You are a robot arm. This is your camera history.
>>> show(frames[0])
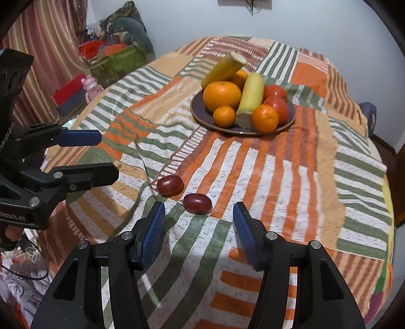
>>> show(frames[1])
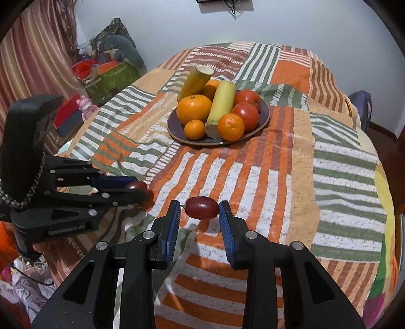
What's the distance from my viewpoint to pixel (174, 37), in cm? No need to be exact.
Around 102 centimetres.
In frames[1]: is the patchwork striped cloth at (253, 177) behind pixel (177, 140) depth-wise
No.
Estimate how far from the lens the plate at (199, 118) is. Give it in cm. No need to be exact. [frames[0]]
Around 24 centimetres.
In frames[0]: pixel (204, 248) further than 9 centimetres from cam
Yes.
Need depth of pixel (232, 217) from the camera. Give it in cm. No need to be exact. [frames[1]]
Around 9 centimetres.
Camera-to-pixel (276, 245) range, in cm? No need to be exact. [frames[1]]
Around 7 centimetres.
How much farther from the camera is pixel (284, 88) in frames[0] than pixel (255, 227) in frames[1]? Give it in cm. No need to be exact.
17 centimetres.
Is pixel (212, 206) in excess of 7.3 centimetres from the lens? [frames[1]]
Yes.
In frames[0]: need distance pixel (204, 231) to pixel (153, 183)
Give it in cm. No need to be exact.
Around 8 centimetres.
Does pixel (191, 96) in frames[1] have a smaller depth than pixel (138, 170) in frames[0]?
No.
